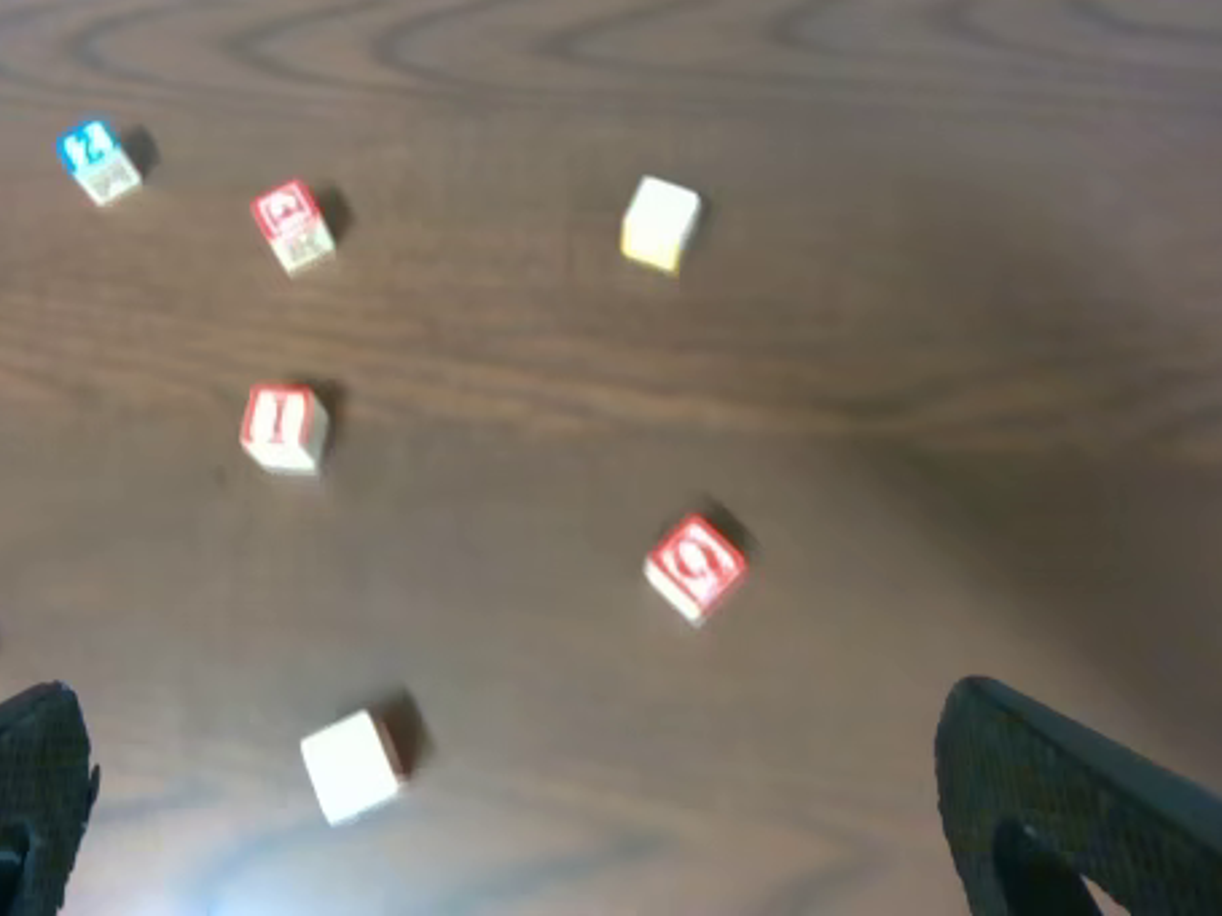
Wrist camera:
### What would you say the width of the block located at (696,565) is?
35 mm

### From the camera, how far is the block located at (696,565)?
370 mm

